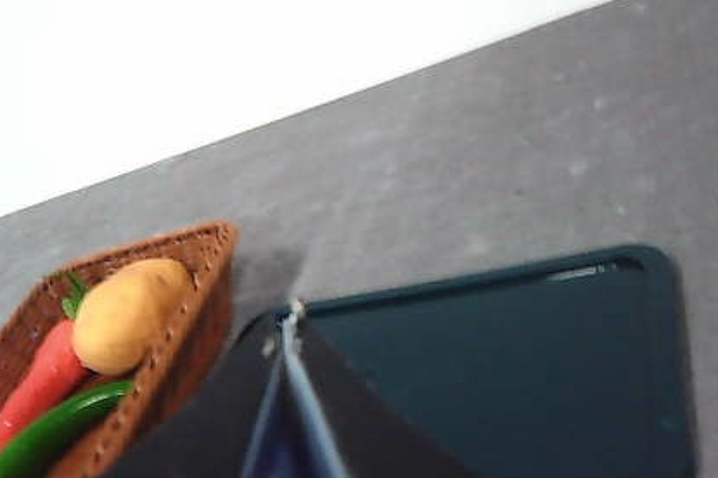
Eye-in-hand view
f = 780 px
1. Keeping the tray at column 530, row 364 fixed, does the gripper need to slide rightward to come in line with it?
Yep.
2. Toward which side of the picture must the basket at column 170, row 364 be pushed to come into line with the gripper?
right
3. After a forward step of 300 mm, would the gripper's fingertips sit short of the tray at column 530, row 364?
Nope.
